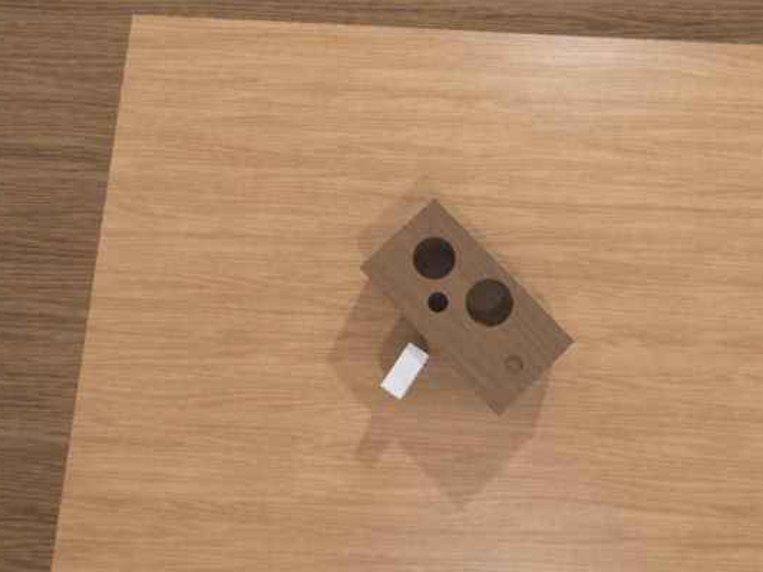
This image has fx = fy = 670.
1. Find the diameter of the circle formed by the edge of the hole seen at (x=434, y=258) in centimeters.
3
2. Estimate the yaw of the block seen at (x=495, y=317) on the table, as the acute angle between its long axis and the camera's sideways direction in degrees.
47
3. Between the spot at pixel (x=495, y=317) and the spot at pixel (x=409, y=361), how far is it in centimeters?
7
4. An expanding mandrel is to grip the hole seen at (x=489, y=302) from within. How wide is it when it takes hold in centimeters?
4
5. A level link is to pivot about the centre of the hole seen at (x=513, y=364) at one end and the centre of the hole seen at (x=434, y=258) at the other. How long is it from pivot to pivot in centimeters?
10
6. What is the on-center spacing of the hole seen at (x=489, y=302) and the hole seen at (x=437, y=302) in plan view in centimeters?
4
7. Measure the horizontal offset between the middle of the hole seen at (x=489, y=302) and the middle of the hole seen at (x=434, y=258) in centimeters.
5
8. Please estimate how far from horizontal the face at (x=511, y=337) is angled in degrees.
0
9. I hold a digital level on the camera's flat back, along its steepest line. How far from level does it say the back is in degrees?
7
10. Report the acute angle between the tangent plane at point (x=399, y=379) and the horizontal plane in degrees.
1
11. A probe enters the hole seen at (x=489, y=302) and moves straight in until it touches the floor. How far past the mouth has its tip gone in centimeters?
3
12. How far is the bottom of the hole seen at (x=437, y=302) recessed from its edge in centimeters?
3
